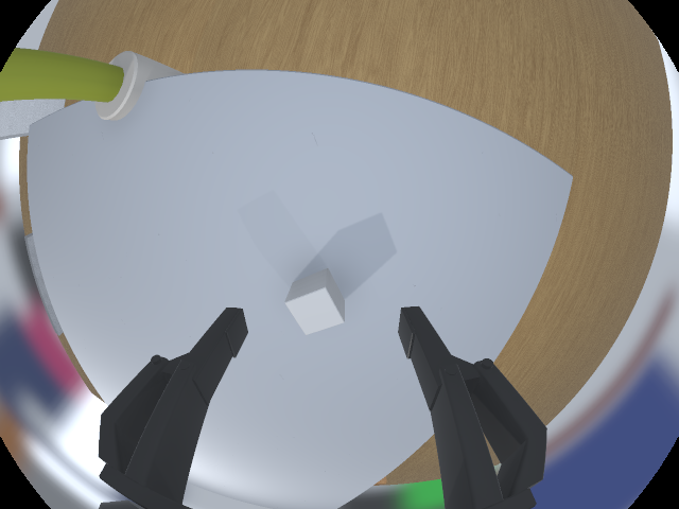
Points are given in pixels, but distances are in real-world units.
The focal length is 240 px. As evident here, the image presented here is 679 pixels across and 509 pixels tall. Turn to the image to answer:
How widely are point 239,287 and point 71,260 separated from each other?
0.39 meters

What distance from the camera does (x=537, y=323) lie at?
1438 millimetres

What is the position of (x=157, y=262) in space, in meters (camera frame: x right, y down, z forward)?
(-0.226, 0.010, 0.238)

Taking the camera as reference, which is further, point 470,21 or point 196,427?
point 470,21

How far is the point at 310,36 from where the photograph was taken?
832 millimetres

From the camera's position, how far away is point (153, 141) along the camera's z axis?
186 millimetres

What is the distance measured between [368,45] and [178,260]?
1243 millimetres

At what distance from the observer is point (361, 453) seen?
398 millimetres

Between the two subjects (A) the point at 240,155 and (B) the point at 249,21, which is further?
(B) the point at 249,21

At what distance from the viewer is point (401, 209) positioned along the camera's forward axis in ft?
0.70

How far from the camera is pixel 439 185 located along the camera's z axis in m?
0.20

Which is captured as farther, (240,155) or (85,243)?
(85,243)

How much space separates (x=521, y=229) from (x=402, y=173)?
15.7 cm

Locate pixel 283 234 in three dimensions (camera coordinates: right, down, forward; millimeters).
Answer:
(-53, -19, 224)

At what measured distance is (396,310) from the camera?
0.25 metres

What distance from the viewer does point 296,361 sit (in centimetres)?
28.4

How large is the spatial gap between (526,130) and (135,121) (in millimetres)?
1630

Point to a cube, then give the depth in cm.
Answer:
(316, 302), 20.4 cm
